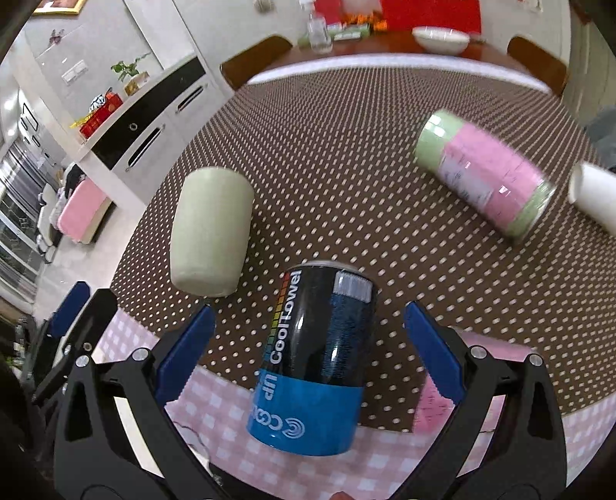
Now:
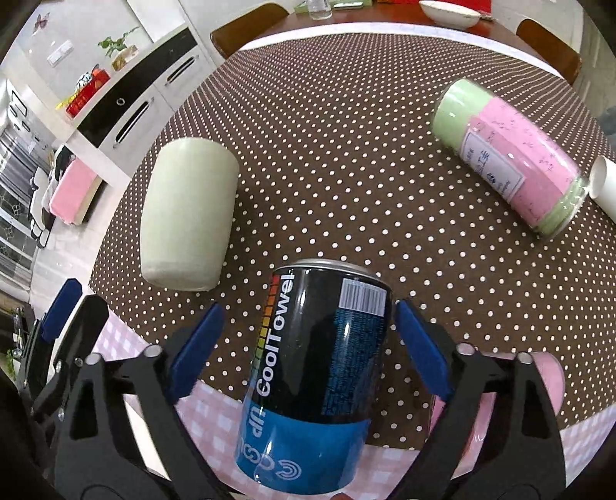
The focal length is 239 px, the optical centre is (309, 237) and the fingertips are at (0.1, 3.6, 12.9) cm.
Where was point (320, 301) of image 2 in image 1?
[320, 289]
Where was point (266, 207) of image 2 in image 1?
[277, 227]
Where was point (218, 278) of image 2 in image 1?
[236, 286]
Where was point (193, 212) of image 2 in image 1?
[218, 228]
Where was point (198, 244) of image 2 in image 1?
[221, 255]
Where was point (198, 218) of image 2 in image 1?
[222, 233]
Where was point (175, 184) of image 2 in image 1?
[202, 204]
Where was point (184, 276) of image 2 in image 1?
[210, 280]
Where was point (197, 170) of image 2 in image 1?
[220, 195]
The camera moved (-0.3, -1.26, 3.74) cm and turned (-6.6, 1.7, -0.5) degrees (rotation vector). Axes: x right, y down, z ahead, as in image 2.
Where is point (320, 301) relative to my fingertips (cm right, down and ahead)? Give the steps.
In image 1: (320, 289)
Lens distortion: small
Without the rotation = (320, 289) rotated by (6.6, -1.7, 0.5) degrees = (312, 261)
Shift in y = 261 - 301 = -40 px
Pixels from centre = 261 - 237 = 24 px
Depth = (focal length * move down - pixels from centre * move ahead) / shift = (239 * (-1.26) - 24 * 3.74) / (-40) = (-301.14 - 89.76) / (-40) = -390.9 / (-40) = 9.8 cm
Right of the camera = (x - centre x) * depth / focal length = (320 - 309) * 9.8 / 239 = 0.5 cm
Down from the camera = (y - centre y) * depth / focal length = (301 - 237) * 9.8 / 239 = 2.6 cm
Offset = (right, down, depth) - fingertips = (0.5, 2.6, 9.8) - (0.1, 3.6, 12.9) = (0.4, -1.0, -3.1) cm
Would closing now pinch that exact spot? maybe
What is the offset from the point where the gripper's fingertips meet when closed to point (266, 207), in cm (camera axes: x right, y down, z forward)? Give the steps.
In image 1: (277, 227)
Lens distortion: small
Without the rotation = (277, 227) rotated by (6.6, -1.7, 0.5) degrees = (270, 199)
Shift in y = 199 - 207 = -8 px, too small to triangulate
Depth ≈ 20.6 cm
Right of the camera = (x - centre x) * depth / focal length = (266 - 309) * 20.6 / 239 = -3.7 cm
Down from the camera = (y - centre y) * depth / focal length = (207 - 237) * 20.6 / 239 = -2.6 cm
Offset = (right, down, depth) - fingertips = (-3.7, -2.6, 20.6) - (0.1, 3.6, 12.9) = (-3.8, -6.2, 7.7) cm
Would closing now pinch that exact spot? no
